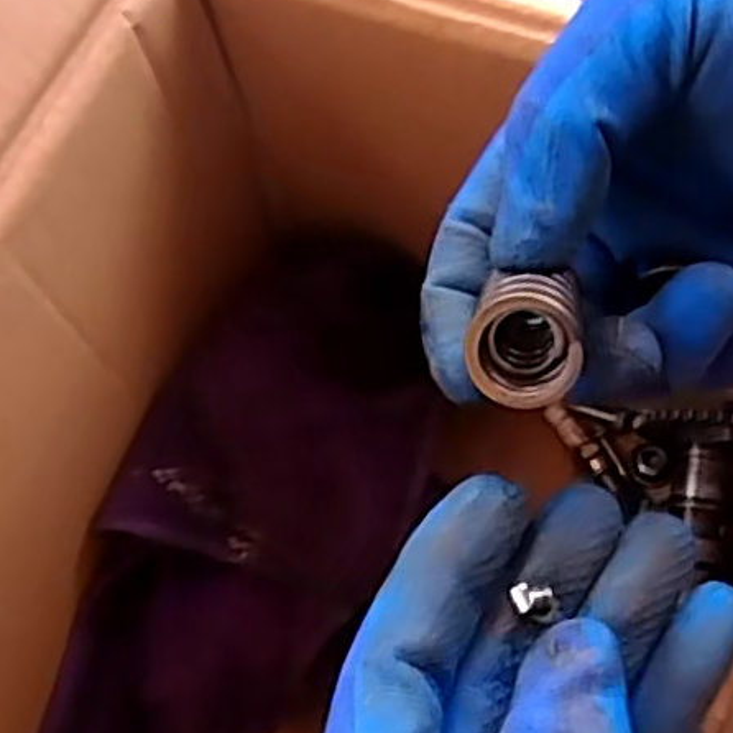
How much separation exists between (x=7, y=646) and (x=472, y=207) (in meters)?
0.215

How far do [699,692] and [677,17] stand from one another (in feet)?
0.451

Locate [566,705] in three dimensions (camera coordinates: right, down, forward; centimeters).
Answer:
(3.7, 6.3, 18.4)

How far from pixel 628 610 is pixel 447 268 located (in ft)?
0.291

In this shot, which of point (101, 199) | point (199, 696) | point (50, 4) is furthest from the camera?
point (199, 696)

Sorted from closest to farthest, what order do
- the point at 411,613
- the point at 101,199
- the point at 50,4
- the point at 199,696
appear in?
the point at 411,613, the point at 50,4, the point at 101,199, the point at 199,696

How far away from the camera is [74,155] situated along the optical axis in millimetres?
295

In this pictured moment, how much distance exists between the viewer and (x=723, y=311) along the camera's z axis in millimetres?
222

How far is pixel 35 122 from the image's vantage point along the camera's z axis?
0.283m

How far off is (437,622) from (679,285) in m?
0.092

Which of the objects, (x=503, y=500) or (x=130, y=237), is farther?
(x=130, y=237)

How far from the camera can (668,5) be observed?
197 mm

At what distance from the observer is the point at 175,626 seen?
1.207 ft

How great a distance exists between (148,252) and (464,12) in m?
0.131

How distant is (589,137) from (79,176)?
159mm

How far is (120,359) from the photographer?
0.350m

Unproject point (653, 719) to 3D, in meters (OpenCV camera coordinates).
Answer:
(0.060, 0.074, 0.206)

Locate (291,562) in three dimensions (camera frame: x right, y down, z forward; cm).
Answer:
(-2.6, 7.1, 36.7)

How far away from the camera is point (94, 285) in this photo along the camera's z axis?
1.058 feet

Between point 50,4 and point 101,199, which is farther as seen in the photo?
point 101,199

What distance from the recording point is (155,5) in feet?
1.007

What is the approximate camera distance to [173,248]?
0.364 metres

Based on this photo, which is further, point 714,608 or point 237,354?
point 237,354
